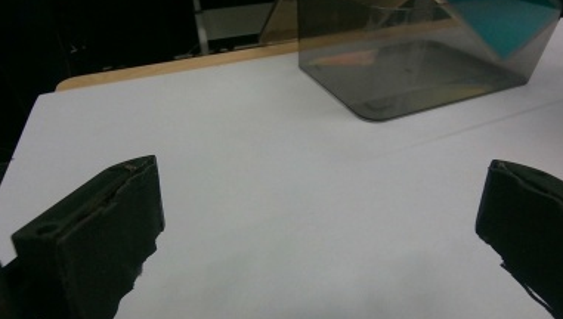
### Tell me the distance from the viewpoint to the point at (411, 146).
A: 57.3 cm B: 26.5 cm
B

### Estimate the distance from the camera to the point at (280, 307).
A: 16.2 cm B: 8.2 cm
A

### how far away is the point at (254, 158) from the camera in this shot
A: 101.8 cm B: 25.9 cm C: 51.3 cm
B

